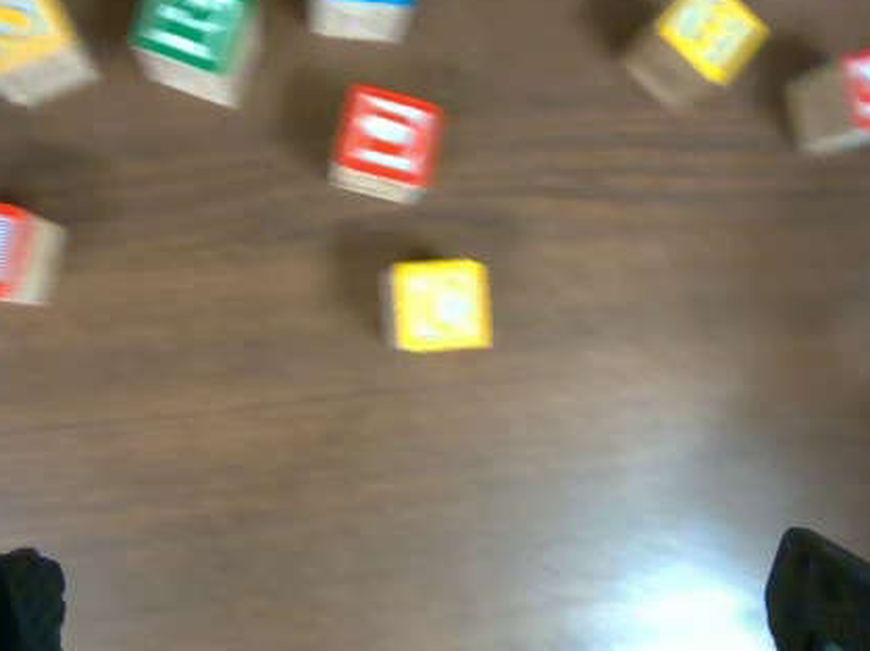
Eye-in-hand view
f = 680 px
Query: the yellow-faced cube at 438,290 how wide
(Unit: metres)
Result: 0.036m
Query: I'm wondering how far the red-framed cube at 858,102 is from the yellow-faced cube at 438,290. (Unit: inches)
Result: 7.2in
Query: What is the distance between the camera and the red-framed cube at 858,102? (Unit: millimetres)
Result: 261mm
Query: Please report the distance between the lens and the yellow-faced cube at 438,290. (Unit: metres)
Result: 0.237m
